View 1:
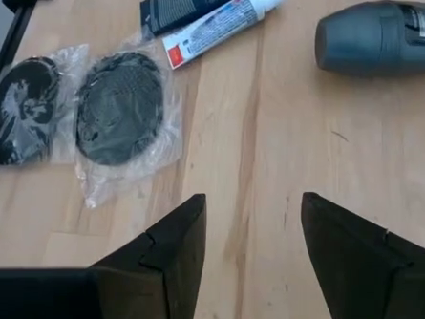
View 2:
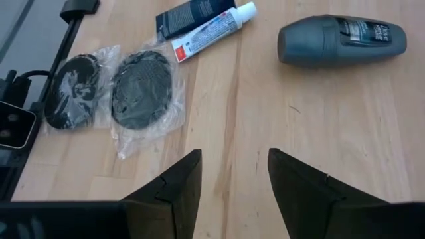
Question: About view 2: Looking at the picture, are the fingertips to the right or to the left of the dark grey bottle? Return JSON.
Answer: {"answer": "left"}

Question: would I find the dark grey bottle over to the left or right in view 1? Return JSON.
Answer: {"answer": "right"}

